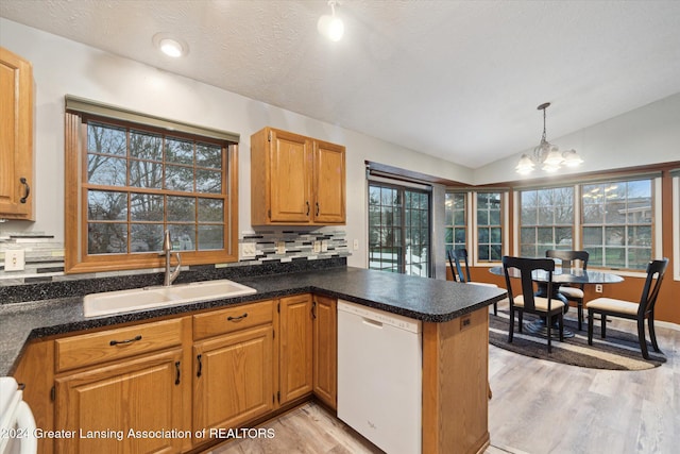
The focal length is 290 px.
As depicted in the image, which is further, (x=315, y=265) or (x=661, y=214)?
(x=661, y=214)

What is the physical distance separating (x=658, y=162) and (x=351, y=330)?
14.7 ft

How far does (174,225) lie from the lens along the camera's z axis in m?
2.15

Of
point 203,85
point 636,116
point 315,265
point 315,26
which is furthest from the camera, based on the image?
point 636,116

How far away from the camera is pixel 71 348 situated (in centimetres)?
125

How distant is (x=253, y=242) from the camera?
243cm

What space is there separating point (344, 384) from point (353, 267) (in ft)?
4.62

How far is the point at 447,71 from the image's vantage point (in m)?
2.39

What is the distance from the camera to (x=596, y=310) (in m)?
3.10

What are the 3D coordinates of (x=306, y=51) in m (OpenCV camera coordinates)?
(-0.23, -1.21, 1.99)

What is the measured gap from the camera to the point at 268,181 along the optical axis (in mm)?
2211

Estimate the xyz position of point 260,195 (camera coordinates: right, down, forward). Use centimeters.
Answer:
(-62, -25, 227)

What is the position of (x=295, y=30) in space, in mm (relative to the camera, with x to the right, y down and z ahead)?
(-276, -1229, 1809)

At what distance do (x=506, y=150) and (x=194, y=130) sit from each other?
4.43 metres

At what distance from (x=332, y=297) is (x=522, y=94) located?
110 inches

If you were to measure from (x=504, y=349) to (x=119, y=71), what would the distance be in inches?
160

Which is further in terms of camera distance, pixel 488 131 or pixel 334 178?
pixel 488 131

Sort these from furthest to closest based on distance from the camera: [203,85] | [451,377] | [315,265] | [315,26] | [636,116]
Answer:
[636,116]
[315,265]
[203,85]
[315,26]
[451,377]

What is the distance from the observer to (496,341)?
10.6 feet

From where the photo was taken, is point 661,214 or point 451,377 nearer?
point 451,377

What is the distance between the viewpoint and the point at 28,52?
1.59m

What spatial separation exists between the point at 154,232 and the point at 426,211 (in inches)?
156

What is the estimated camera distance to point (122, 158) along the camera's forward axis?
1.95 m
